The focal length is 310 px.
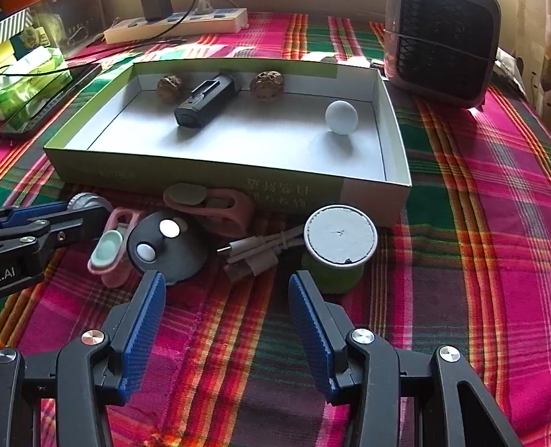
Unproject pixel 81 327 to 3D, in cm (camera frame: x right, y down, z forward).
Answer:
(-10.1, 5.9, 13.3)

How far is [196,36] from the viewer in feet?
1.29

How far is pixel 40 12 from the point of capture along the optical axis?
0.35 metres

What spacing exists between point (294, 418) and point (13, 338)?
0.527 ft

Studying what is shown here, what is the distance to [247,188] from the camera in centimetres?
16.6

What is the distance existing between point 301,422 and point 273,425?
0.01m

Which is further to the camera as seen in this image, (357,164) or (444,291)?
(357,164)

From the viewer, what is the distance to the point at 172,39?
398 mm

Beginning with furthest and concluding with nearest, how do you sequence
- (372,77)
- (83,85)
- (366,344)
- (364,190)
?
(83,85) > (372,77) > (364,190) > (366,344)

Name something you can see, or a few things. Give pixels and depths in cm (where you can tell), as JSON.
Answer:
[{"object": "black disc", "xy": [167, 248], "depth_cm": 14.7}, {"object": "coiled cable", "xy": [257, 253]}, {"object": "white lid", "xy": [339, 248], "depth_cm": 13.2}]

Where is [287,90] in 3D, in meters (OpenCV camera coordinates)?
(0.014, -0.121, 0.263)

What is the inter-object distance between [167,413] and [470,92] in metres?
0.34

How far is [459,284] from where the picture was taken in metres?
0.15

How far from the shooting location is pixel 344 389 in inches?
2.75

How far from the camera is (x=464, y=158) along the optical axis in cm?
21.9

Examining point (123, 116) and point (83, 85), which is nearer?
point (123, 116)

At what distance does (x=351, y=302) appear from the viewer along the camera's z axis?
0.15 meters

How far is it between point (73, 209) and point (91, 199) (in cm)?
1.3
